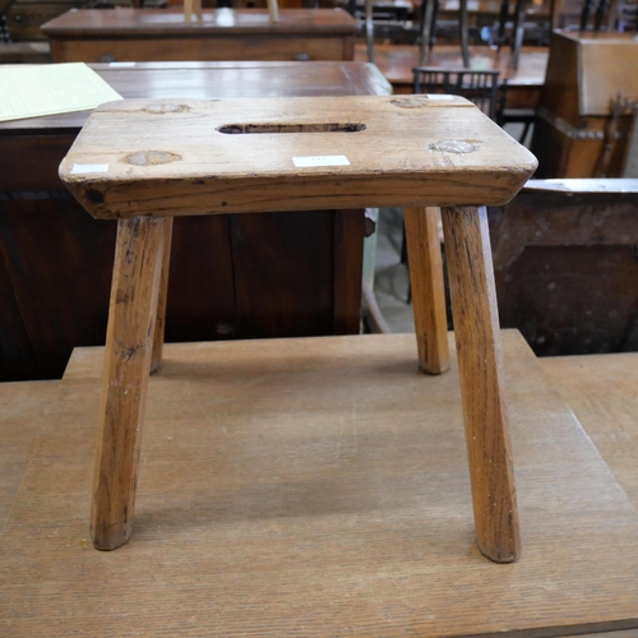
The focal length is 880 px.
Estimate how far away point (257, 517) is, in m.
0.769
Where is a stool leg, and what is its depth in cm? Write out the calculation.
Location: (481, 382)
Edge pixels: (463, 208), (502, 560)
Apparent size = √((502 − 463)² + (560 − 208)²) = 354 px
Actual size ≈ 28.0 cm
Depth = focal length × actual size / apparent size = 880 × 28.0 / 354 = 69.6 cm
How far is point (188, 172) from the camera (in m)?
0.631
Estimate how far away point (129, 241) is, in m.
0.661
